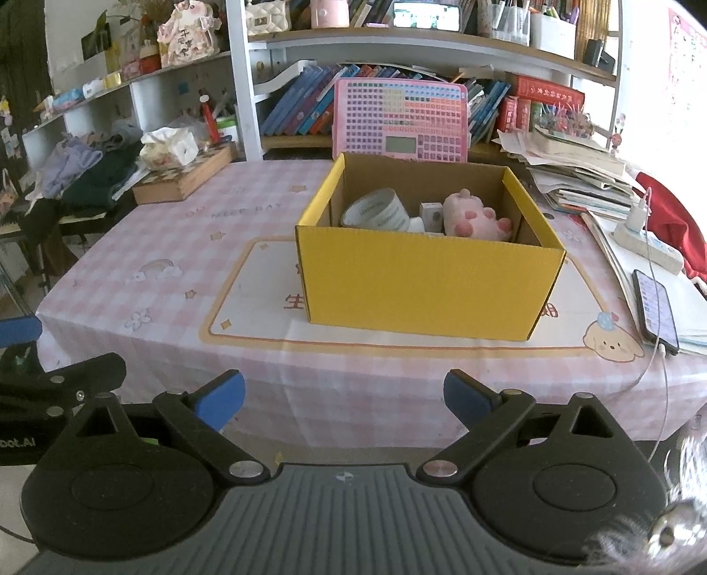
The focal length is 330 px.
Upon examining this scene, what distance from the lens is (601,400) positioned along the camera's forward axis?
0.27 meters

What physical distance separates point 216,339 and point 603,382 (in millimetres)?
424

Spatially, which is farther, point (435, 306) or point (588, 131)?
point (588, 131)

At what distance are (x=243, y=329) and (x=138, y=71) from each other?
0.92m

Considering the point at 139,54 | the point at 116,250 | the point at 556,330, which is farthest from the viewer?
the point at 139,54

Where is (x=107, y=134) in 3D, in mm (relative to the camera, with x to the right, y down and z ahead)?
(-656, -448, 667)

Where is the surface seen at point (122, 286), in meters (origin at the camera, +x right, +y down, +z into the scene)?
(-0.324, -0.012, 0.410)

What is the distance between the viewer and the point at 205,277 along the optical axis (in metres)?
0.41

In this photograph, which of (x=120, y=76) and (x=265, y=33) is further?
(x=120, y=76)

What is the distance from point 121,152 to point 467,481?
0.93 metres

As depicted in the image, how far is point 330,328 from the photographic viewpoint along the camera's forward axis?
33.9 centimetres

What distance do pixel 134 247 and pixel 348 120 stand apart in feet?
1.75

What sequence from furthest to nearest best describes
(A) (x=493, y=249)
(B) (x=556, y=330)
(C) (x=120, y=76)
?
(C) (x=120, y=76) > (B) (x=556, y=330) > (A) (x=493, y=249)

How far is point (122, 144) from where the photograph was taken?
0.65 meters

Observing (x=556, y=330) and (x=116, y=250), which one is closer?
(x=556, y=330)

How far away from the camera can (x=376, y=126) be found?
0.69 meters

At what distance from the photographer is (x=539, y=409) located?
0.251 ft

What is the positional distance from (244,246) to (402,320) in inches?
10.59

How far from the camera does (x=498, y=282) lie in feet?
0.88

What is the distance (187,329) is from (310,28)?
723 mm

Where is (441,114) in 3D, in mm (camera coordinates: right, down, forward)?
(229, -413, 655)

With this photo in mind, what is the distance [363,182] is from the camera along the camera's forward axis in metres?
0.44

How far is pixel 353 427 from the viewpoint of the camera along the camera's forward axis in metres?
0.36
